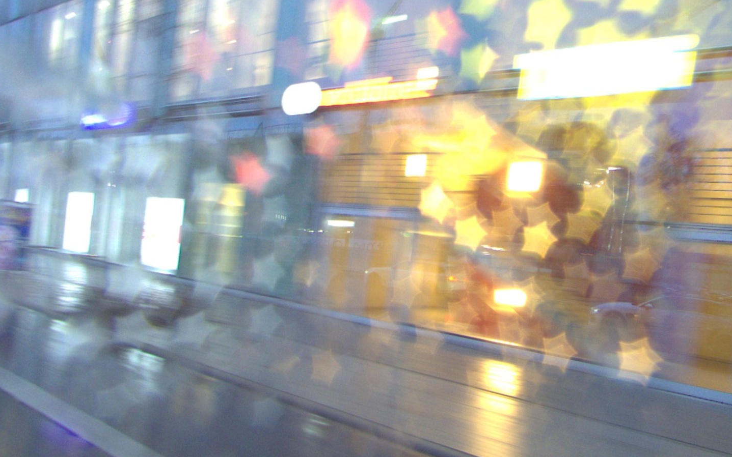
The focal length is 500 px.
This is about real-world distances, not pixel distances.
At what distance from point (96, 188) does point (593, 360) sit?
16295 millimetres

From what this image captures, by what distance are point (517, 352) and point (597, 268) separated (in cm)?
190

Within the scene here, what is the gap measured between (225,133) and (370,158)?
4.96m

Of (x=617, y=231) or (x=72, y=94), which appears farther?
(x=72, y=94)

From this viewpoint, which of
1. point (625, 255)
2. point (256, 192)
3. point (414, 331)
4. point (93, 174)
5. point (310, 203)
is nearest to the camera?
point (625, 255)

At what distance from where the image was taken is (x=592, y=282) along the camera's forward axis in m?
7.82

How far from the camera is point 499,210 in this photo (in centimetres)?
1191

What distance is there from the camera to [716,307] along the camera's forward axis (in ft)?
22.6

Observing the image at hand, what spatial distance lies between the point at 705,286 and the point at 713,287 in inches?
4.1

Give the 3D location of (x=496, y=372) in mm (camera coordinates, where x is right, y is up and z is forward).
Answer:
(1936, -2056, 7254)

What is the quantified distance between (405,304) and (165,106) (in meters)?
5.49

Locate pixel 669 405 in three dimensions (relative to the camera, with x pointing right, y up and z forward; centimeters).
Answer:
(441, -247, 693)

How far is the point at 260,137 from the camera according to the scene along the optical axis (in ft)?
41.9

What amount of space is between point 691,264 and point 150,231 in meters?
8.67

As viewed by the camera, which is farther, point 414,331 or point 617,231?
point 414,331

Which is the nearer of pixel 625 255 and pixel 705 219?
pixel 705 219

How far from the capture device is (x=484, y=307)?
38.8 ft

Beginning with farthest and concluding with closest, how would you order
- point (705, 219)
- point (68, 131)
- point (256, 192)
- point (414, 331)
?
1. point (68, 131)
2. point (256, 192)
3. point (414, 331)
4. point (705, 219)

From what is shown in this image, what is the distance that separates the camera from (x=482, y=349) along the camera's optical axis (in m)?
8.77

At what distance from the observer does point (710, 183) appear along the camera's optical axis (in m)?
7.03

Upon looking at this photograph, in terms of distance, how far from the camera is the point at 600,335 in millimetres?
7698

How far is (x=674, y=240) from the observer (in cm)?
729

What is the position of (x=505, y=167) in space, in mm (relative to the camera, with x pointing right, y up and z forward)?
(3320, 1384, 11979)
